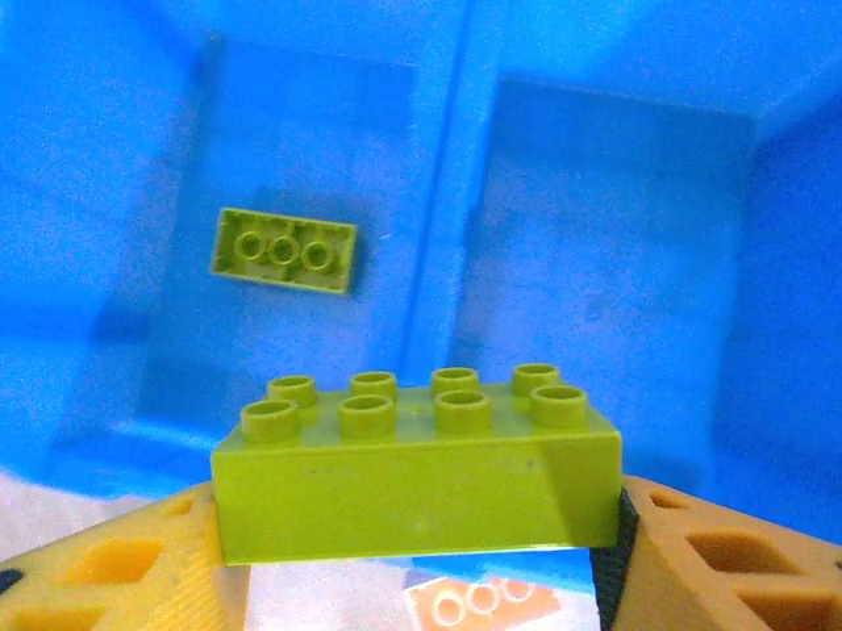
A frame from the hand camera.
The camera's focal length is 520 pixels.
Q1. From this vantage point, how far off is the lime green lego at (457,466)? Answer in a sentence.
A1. Seen from the camera, the lime green lego at (457,466) lies at a depth of 7.6 centimeters.

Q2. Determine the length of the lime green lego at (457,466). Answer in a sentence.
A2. The true length of the lime green lego at (457,466), not its pixel size, is 6.1 centimeters.

